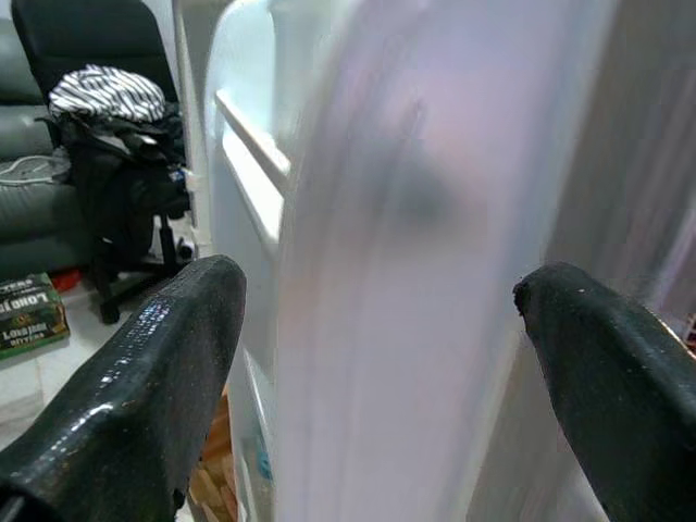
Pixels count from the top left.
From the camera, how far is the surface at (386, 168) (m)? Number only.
0.120
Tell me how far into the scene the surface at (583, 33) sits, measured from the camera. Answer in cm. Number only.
11.2
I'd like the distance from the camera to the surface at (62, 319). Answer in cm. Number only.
130.1
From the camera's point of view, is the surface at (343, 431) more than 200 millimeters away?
No
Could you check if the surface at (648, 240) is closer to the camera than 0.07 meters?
No
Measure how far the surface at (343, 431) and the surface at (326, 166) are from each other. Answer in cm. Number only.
10.5
